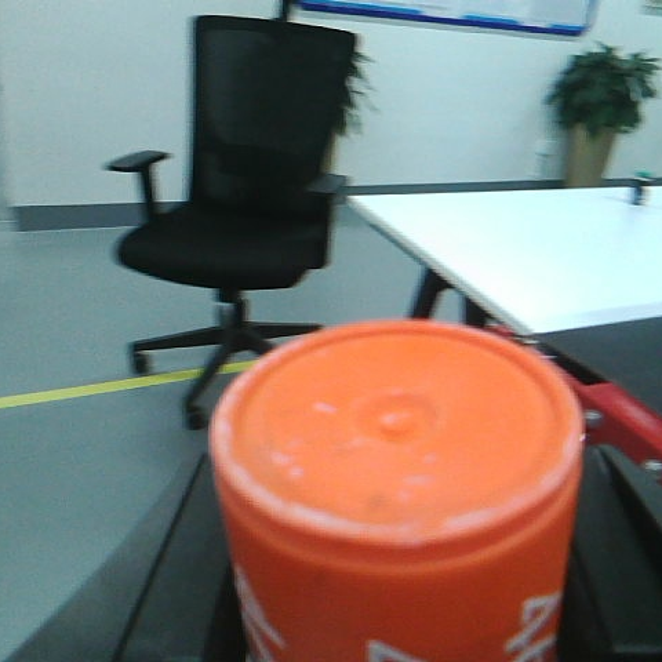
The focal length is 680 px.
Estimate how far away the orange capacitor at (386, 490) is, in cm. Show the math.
Real size ≈ 4.1 cm
Endpoints: (217, 490), (578, 490)
Size in the image = 578 − 217 = 361 px
Distance = focal length × real size / size in the image = 680 × 4.1 / 361 = 7.7 cm
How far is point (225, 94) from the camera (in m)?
2.005
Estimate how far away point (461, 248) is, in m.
1.207
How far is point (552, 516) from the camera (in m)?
0.073
